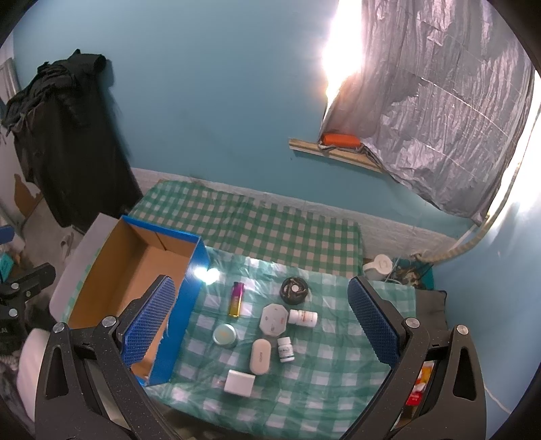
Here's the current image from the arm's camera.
the point at (156, 273)/the point at (226, 69) farther from lens ... The point at (226, 69)
the point at (182, 59)/the point at (213, 290) farther from lens ... The point at (182, 59)
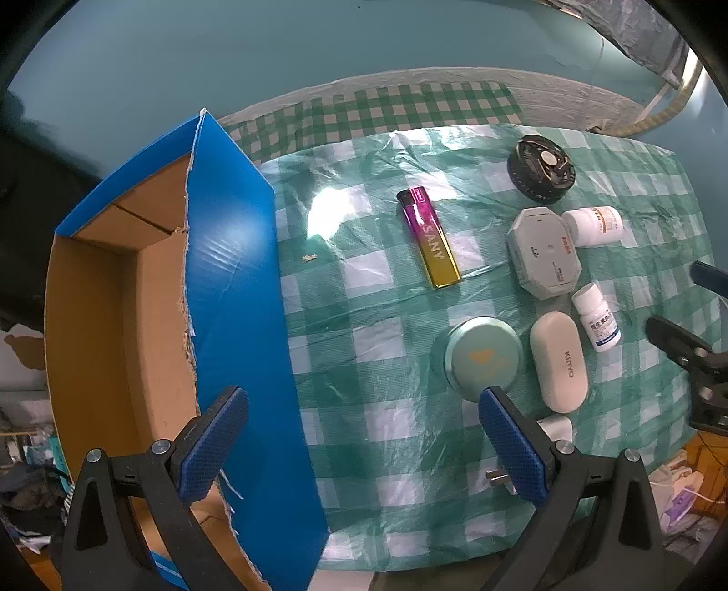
the point at (485, 185)/the point at (538, 247) farther from lens ... The point at (485, 185)
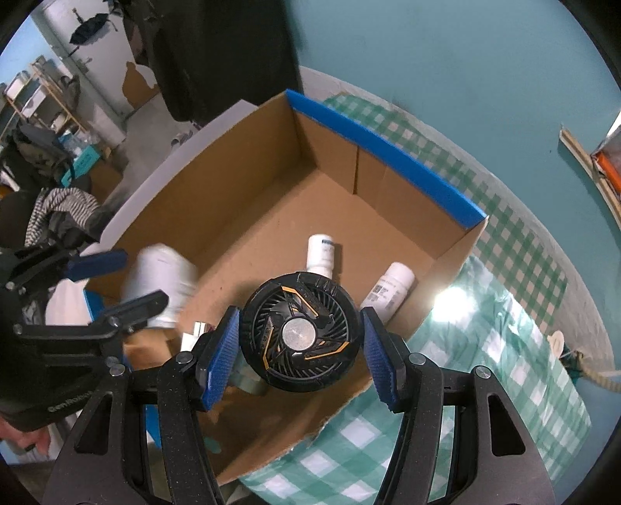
the point at (342, 413)/the point at (219, 301) farther from lens ... The point at (219, 301)
